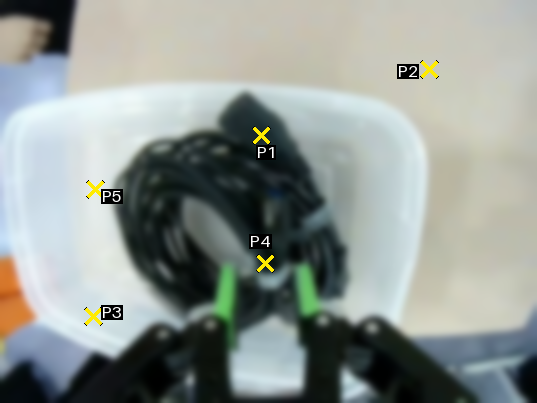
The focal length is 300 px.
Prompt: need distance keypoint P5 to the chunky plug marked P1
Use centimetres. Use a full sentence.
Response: Measured point to point, keypoint P5 and the chunky plug marked P1 are 25.0 centimeters apart.

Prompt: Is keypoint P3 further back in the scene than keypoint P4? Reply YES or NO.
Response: YES.

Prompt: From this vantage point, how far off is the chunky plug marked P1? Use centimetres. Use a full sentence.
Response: The chunky plug marked P1 is at a depth of 15.3 centimeters.

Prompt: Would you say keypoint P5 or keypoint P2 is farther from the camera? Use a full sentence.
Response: Between keypoint P5 and keypoint P2, the greater distance from the camera belongs to keypoint P5.

